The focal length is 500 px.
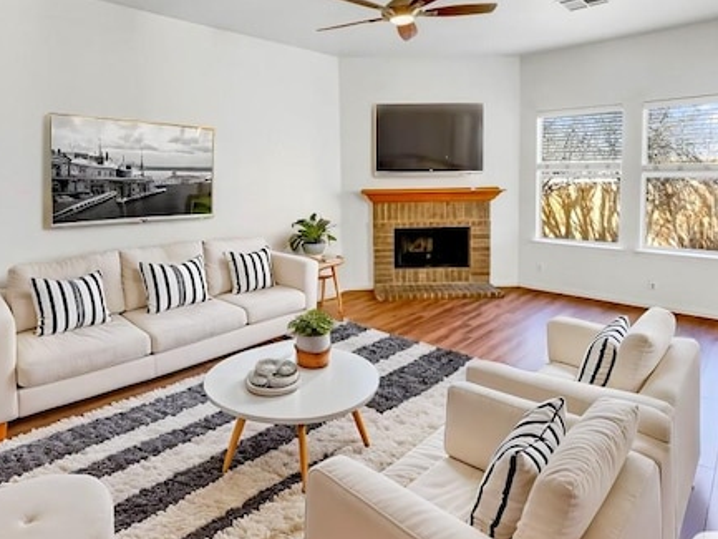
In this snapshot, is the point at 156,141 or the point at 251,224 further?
the point at 251,224

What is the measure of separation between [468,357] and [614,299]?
2.59 meters

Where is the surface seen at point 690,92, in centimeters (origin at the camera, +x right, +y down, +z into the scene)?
(313, -168, 480)

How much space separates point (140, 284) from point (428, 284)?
342 cm

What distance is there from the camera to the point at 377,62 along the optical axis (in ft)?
19.2

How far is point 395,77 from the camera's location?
5.88 meters

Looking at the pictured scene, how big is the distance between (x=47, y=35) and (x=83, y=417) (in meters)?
2.62

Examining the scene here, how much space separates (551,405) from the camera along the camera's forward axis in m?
1.54

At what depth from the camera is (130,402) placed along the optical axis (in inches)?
123

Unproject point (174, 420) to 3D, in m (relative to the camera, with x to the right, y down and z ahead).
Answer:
(-1.06, 0.87, 2.90)

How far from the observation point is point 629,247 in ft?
17.7

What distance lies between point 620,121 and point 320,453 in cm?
476

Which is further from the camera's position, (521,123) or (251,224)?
(521,123)

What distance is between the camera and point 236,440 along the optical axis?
2.41 metres

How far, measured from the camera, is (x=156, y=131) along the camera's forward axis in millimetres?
4132

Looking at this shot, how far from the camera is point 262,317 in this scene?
4.03m

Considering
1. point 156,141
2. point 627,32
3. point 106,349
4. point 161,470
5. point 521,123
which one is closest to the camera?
point 161,470

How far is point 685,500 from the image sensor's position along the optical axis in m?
2.01

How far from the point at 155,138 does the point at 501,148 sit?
3.96 m

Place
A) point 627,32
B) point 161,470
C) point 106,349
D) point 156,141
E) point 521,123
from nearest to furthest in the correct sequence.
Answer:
point 161,470 < point 106,349 < point 156,141 < point 627,32 < point 521,123

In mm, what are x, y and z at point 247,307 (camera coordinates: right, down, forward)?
(-877, 299, 3954)

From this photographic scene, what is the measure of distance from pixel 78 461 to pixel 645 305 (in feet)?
17.2

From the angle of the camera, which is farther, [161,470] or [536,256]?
[536,256]
